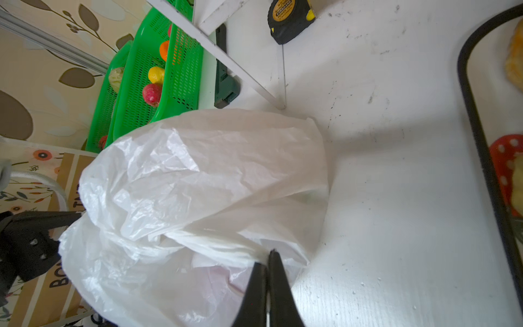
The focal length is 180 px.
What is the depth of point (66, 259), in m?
0.146
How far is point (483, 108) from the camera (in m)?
0.161
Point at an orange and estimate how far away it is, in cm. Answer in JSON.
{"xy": [162, 51], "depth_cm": 50.6}
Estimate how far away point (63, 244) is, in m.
0.151
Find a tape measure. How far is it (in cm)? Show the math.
Pixel: (291, 14)
Edges: (268, 22), (312, 22)
Span in the image = 312 − 268 = 44 px
Actual span ≈ 7.3 cm
Depth = focal length × actual span ÷ span in the image = 180 × 7.3 ÷ 44 = 29.9 cm
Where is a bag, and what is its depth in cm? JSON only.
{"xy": [206, 190], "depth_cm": 11.5}
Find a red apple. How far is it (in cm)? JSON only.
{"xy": [151, 92], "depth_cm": 51.2}
